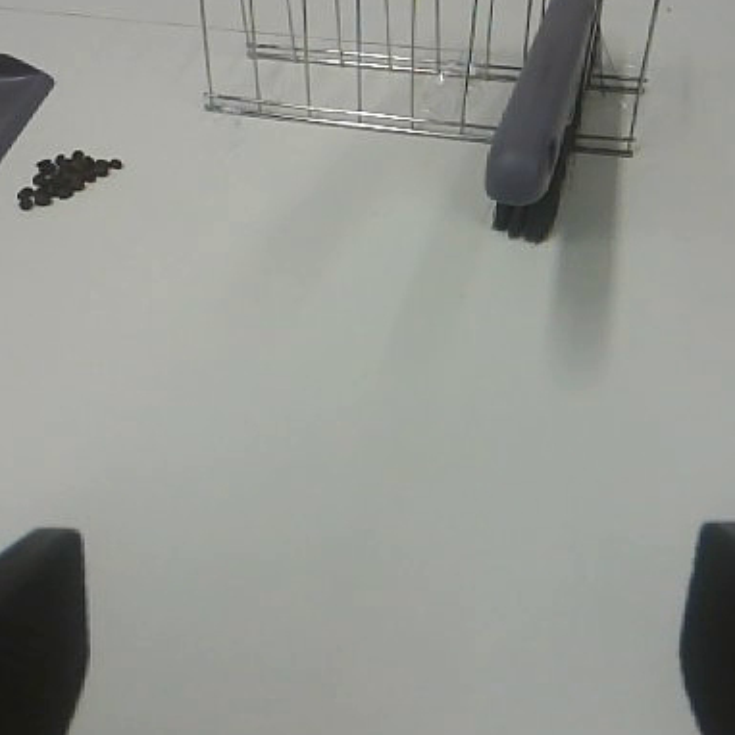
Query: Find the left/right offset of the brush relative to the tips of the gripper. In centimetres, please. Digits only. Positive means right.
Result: 8.8
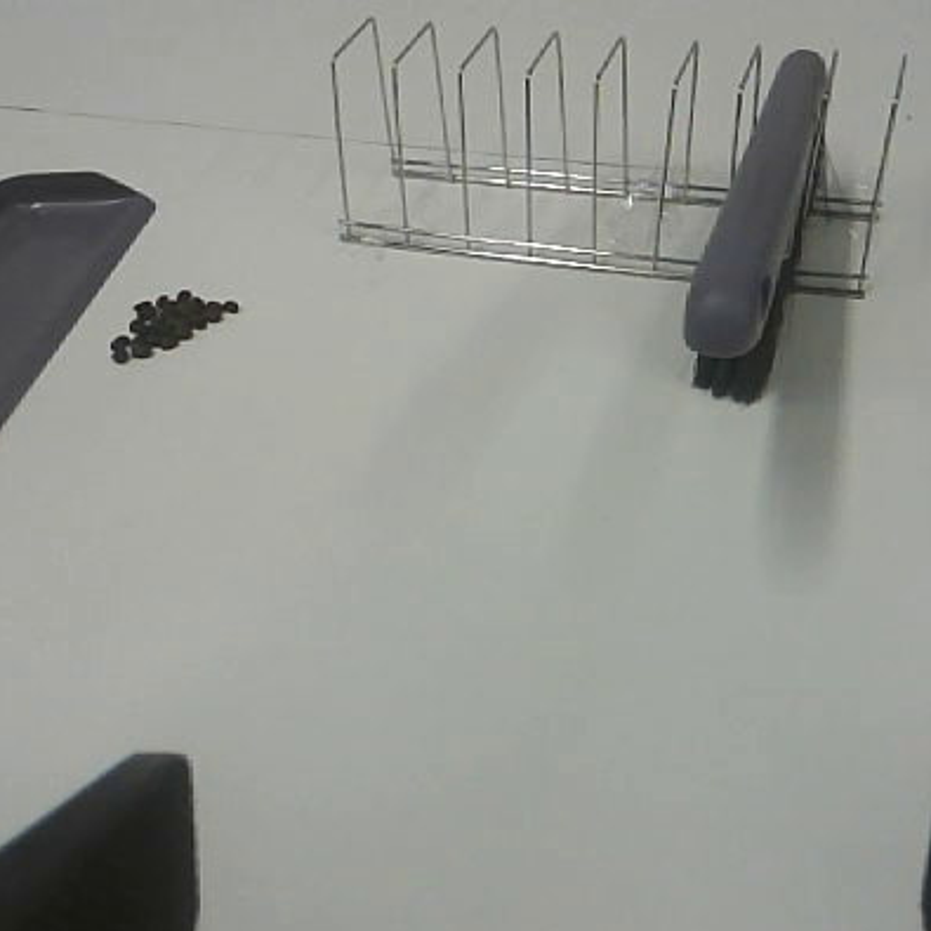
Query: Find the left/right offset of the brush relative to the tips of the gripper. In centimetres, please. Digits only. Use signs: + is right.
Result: 8.9
